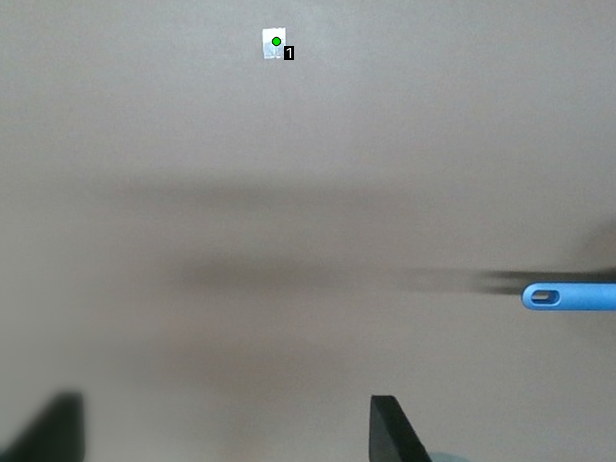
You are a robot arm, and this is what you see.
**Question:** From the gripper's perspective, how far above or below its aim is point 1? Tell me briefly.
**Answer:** About 22.2 centimeters up.

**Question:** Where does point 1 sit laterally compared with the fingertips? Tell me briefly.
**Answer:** Best guess: 2.8 centimeters right.

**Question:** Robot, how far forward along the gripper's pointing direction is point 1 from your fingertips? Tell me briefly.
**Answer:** Something like 37.7 centimeters.

